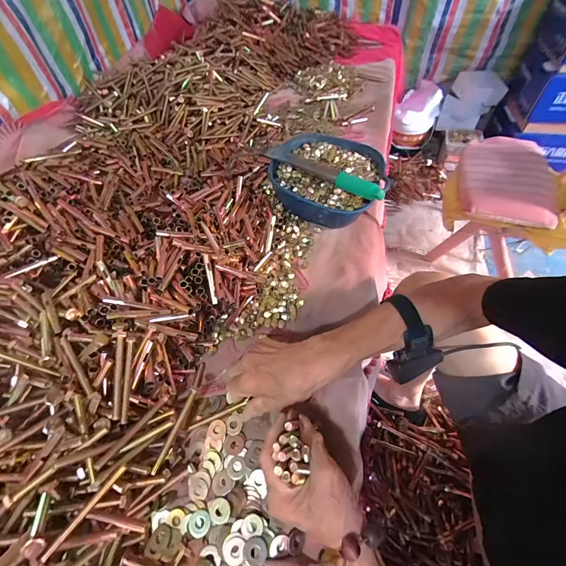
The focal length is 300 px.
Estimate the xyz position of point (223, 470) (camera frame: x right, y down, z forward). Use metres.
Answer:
(-0.077, 0.240, 0.379)

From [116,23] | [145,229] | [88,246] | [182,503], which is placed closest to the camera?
[182,503]

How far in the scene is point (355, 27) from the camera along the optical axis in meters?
1.193

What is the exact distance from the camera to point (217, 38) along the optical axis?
0.940 metres

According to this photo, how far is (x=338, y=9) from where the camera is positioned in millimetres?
1202

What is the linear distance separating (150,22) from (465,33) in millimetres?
1352

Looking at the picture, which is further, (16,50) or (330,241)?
(16,50)

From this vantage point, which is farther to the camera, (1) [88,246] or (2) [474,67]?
(2) [474,67]

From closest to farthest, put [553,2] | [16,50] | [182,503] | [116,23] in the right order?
1. [182,503]
2. [16,50]
3. [116,23]
4. [553,2]

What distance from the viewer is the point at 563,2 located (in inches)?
44.55

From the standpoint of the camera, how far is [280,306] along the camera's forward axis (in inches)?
19.90

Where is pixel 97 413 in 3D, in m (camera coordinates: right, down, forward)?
(-0.228, 0.161, 0.364)

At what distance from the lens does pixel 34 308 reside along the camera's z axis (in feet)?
1.460

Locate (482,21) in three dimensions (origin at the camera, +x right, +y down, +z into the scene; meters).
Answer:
(0.869, -1.137, 1.287)

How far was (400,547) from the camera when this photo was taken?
623mm

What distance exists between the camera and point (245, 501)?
1.157 feet

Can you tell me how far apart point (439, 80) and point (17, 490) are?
1931 mm

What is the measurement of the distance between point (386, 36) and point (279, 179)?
106.2cm

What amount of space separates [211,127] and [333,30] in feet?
2.442

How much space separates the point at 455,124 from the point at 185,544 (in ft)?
5.967

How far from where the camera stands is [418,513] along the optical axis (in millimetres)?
617

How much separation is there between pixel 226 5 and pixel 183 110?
0.555 meters

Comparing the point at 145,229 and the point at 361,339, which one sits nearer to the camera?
the point at 361,339
